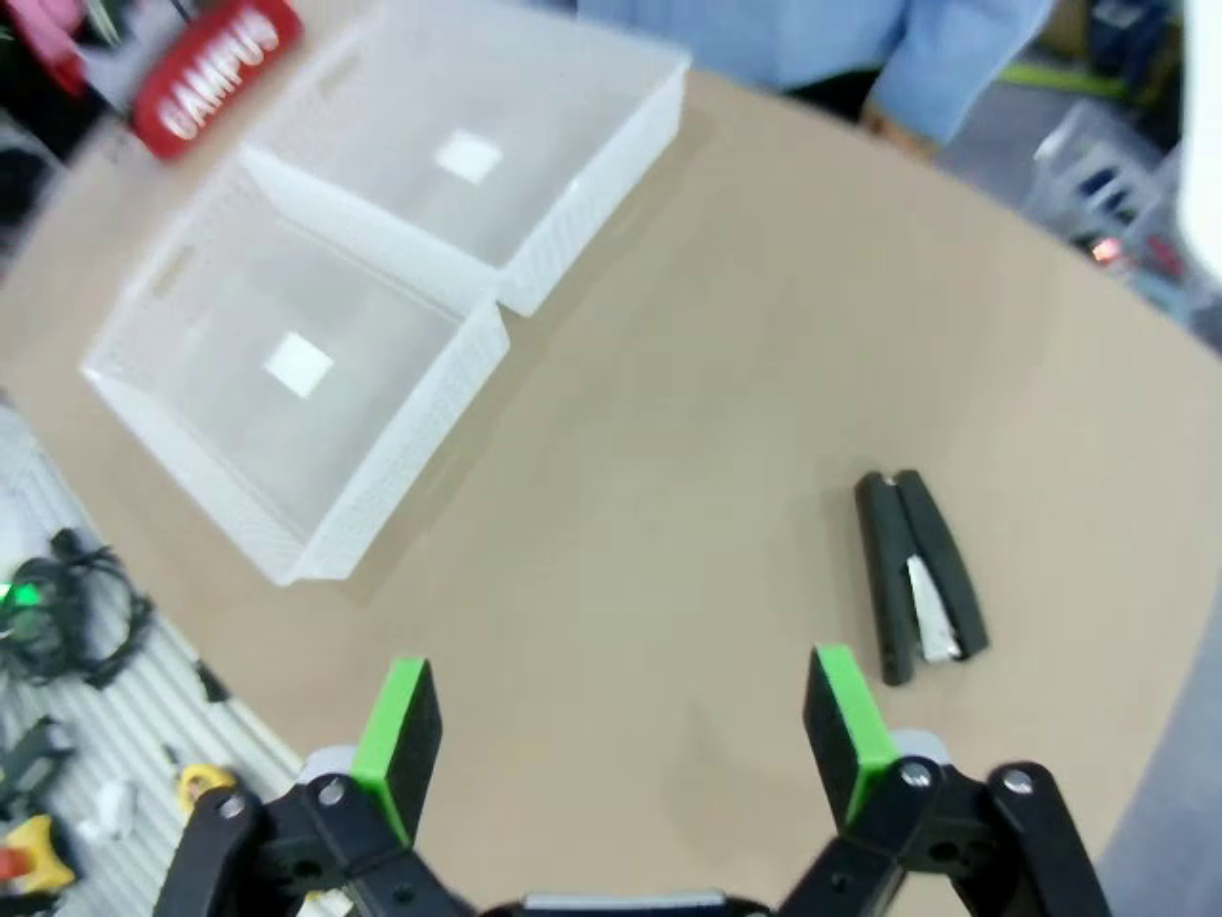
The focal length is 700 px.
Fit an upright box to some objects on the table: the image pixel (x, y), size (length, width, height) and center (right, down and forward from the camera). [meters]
- black stapler: [925, 600]; [0.114, 0.061, 0.029]; [0.170, 0.064, 0.366] m

